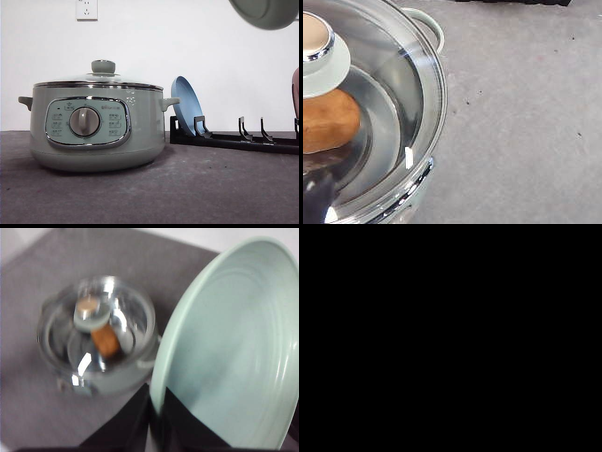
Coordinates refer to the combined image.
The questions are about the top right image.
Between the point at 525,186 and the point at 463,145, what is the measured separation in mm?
93

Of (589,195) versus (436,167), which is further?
(589,195)

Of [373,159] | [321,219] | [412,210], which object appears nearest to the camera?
[321,219]

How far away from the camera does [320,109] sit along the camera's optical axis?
0.37 metres

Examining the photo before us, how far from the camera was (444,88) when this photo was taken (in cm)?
37.0

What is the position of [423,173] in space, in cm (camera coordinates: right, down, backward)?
(-2.4, 5.1, -34.6)

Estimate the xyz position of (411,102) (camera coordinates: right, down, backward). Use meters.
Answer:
(-0.042, -0.010, -0.417)

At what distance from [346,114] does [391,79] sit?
0.08 meters

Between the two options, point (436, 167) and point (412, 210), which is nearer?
point (412, 210)

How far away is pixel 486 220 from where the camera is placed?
46.5 cm

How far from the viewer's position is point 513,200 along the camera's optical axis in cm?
48.6

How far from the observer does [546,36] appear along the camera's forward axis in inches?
25.78

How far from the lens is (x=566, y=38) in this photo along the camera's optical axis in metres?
0.67

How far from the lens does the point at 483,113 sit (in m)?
0.54

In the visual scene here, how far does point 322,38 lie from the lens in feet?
0.96

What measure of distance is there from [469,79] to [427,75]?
187mm

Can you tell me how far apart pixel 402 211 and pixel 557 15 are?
1.606 feet

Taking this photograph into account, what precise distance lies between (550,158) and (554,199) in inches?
2.17

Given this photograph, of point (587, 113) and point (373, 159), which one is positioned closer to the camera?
point (373, 159)

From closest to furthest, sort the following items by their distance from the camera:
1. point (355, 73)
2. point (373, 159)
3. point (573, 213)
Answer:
point (373, 159) < point (355, 73) < point (573, 213)

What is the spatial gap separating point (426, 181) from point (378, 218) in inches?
2.40

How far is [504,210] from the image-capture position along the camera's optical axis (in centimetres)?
47.7

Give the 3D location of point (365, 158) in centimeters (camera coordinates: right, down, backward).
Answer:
(-8.9, 4.8, -43.0)
